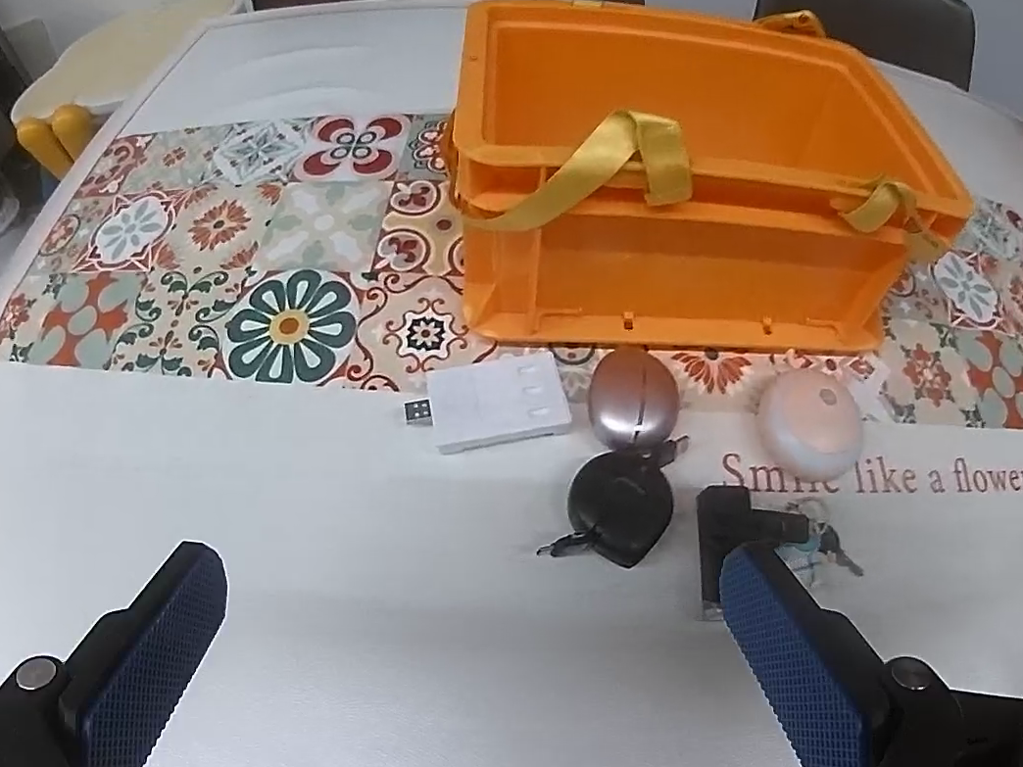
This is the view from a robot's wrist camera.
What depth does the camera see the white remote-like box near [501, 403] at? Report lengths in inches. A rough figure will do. 13 in
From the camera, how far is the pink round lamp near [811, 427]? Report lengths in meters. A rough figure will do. 0.30 m
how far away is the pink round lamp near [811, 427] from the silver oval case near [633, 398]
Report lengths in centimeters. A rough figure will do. 11 cm
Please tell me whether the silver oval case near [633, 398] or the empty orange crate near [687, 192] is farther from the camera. the silver oval case
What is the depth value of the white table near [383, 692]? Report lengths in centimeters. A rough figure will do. 27 cm
